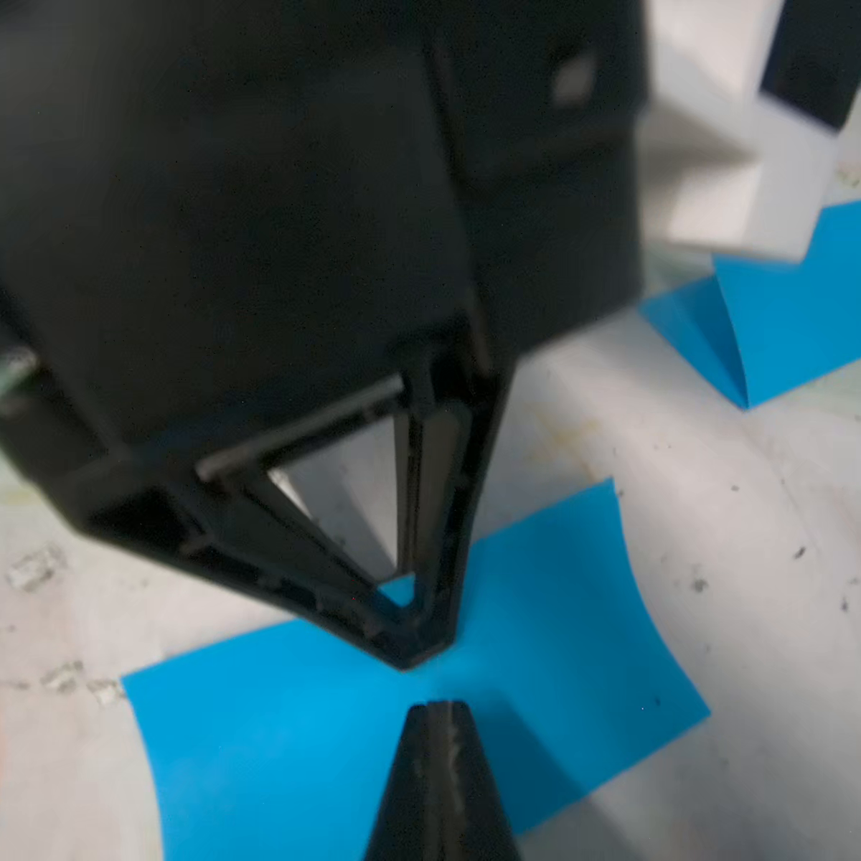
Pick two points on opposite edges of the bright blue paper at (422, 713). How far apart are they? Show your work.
Actual size ≈ 12.0 cm
Opposite edges: (161, 820), (650, 621)
Size in the image = √((650 − 161)² + (820 − 621)²) = 528 px
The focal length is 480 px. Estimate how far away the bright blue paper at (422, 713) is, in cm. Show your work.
Depth = focal length × actual size ÷ size in the image = 480 × 12.0 ÷ 528 = 10.9 cm
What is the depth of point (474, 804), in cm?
6.9
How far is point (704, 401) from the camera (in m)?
0.175
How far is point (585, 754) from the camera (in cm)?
11.0
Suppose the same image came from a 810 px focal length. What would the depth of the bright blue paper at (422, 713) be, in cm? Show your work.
Depth = focal length × actual size ÷ size in the image = 810 × 12.0 ÷ 528 = 18.4 cm
